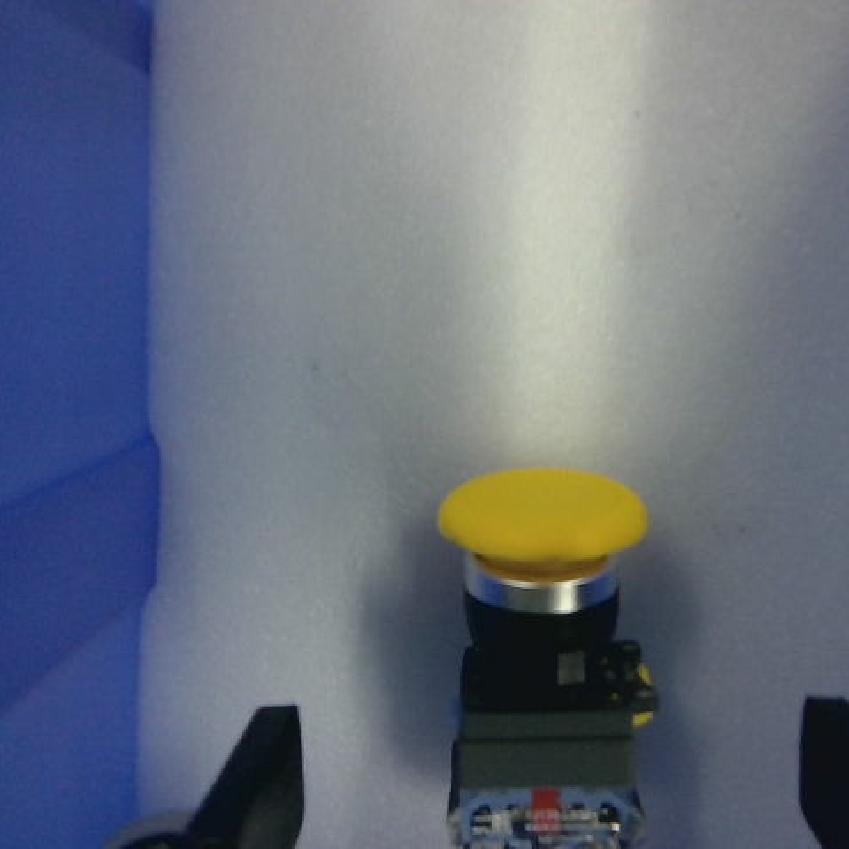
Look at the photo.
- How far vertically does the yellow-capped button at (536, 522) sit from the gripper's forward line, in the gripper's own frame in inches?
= up 1.5
